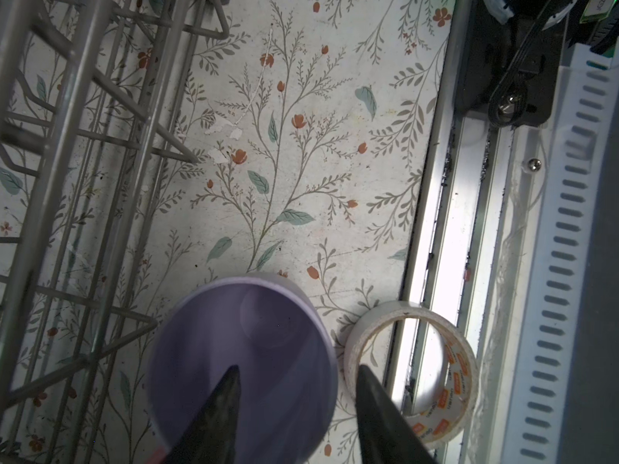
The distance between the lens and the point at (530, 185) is 21.7 cm.
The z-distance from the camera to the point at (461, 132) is 22.0 cm.
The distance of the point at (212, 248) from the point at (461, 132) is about 22.4 cm.
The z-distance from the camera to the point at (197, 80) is 21.9 cm.
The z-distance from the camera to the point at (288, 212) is 21.4 cm.
